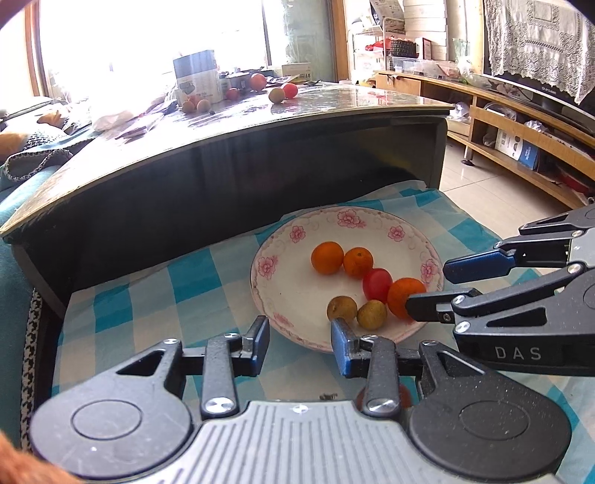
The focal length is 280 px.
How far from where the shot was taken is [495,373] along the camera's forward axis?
59 millimetres

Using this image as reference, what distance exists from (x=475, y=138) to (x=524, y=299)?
1350mm

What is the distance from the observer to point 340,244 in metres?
0.311

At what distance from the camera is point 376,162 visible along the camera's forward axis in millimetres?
358

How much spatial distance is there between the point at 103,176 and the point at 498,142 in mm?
1444

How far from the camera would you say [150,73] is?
63.6 centimetres

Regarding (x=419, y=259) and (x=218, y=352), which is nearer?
(x=218, y=352)

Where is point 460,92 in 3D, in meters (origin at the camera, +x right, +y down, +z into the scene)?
(0.874, -0.901, 1.121)

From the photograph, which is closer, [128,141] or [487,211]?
[128,141]

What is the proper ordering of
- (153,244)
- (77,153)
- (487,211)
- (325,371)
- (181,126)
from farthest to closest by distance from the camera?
(487,211) > (77,153) > (181,126) > (153,244) > (325,371)

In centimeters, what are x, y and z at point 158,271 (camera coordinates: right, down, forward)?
(-16.8, 1.6, 29.9)

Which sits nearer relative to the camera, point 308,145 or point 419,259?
point 419,259

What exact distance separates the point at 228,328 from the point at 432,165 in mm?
397

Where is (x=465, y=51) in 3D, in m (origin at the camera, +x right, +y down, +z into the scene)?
(0.969, -1.204, 1.052)

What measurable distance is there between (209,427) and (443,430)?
0.157 ft

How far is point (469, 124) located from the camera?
102.8 cm

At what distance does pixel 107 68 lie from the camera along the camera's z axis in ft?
4.980

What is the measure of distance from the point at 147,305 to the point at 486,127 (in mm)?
1469

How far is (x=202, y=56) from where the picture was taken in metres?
0.438

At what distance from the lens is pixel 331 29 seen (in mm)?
2076

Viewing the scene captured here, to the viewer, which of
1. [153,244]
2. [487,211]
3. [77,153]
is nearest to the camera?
[153,244]

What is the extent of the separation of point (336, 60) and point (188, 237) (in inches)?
111.31

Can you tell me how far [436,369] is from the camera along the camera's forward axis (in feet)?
0.234
